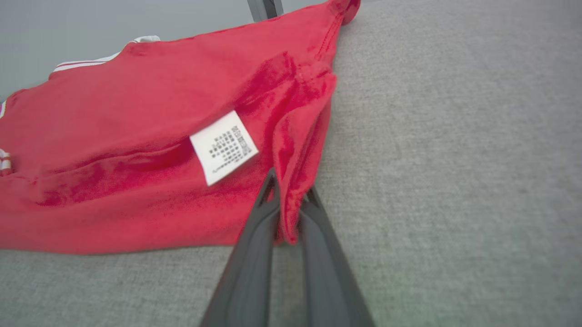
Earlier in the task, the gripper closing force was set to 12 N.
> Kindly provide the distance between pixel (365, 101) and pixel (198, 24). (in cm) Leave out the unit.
62.5
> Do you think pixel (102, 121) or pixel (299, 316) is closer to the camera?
pixel (299, 316)
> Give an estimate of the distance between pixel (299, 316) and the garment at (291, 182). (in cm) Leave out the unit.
5.0
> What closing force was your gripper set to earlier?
My gripper's closing force was set to 12 N.
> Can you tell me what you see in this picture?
A piece of red fabric with a white patch lies on a grey surface, with the dark jaws of my gripper at one end of it.
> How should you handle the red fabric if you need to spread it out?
Grip an edge and pull gently
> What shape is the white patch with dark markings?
Roughly square
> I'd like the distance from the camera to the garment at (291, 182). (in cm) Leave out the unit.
9.2
